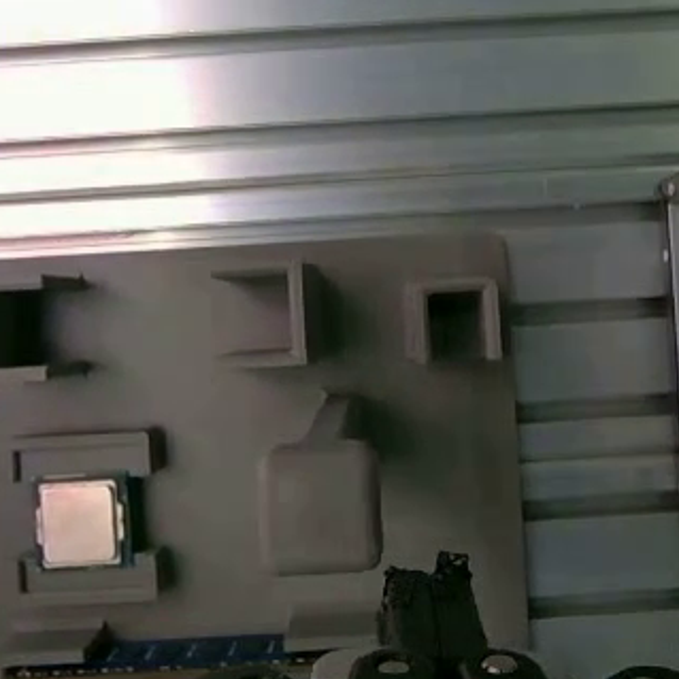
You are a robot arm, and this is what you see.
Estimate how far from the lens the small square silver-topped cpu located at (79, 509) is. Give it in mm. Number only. 326
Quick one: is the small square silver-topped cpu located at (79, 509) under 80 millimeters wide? yes
